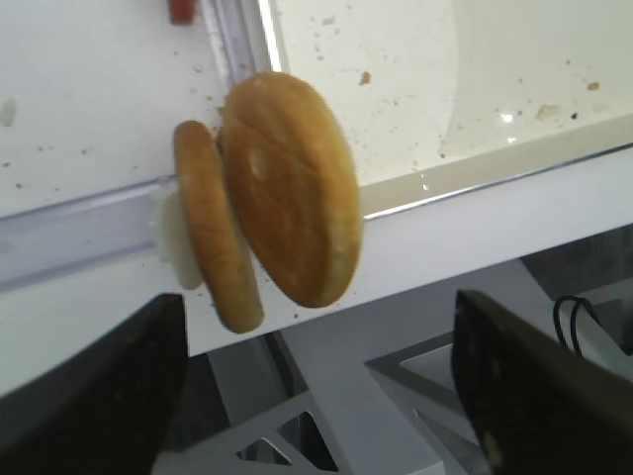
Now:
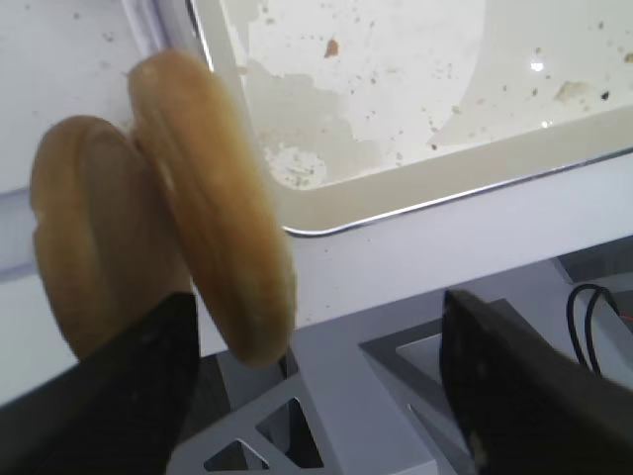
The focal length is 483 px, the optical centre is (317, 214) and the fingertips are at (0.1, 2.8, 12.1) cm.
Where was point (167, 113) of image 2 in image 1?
[277, 107]
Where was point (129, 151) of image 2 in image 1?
[216, 152]
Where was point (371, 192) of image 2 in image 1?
[396, 190]
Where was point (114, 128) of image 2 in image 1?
[209, 132]
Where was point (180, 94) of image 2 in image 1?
[289, 94]
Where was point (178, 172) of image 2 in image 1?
[275, 153]
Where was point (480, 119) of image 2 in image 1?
[478, 133]
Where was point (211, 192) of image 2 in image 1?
[313, 156]
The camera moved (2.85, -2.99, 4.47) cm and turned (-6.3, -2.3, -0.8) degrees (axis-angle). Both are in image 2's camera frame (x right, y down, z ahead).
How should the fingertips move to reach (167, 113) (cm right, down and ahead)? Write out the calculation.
Match in image 1: (277, 107)
Lens distortion: small
With the camera's turn undone = (277, 107) rotated by (6.3, 2.3, 0.8) degrees = (297, 50)
Disparity in x = 297 - 167 = 130 px
Pixels from centre = 297 - 317 = -20 px
Depth = (focal length * move right - pixels from centre * move ahead) / disparity = (483 * 2.85 - (-20) * 4.47) / 130 = (1376.55 - (-89.4)) / 130 = 1465.95 / 130 = 11.3 cm
Right of the camera = (x - centre x) * depth / focal length = (167 - 317) * 11.3 / 483 = -3.5 cm
Down from the camera = (y - centre y) * depth / focal length = (113 - 214) * 11.3 / 483 = -2.4 cm
Offset = (right, down, depth) - fingertips = (-3.5, -2.4, 11.3) - (0.1, 2.8, 12.1) = (-3.6, -5.2, -0.8) cm
If I closed now, would that point be between the fingertips? no
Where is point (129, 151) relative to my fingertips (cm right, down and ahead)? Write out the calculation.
Match in image 1: (216, 152)
Lens distortion: small
With the camera's turn undone = (216, 152) rotated by (6.3, 2.3, 0.8) degrees = (235, 96)
Disparity in x = 235 - 129 = 106 px
Pixels from centre = 235 - 317 = -82 px
Depth = (focal length * move right - pixels from centre * move ahead) / disparity = (483 * 2.85 - (-82) * 4.47) / 106 = (1376.55 - (-366.54)) / 106 = 1743.09 / 106 = 16.4 cm
Right of the camera = (x - centre x) * depth / focal length = (129 - 317) * 16.4 / 483 = -6.4 cm
Down from the camera = (y - centre y) * depth / focal length = (151 - 214) * 16.4 / 483 = -2.1 cm
Offset = (right, down, depth) - fingertips = (-6.4, -2.1, 16.4) - (0.1, 2.8, 12.1) = (-6.5, -4.9, 4.3) cm
If I closed now, would that point be between the fingertips? no
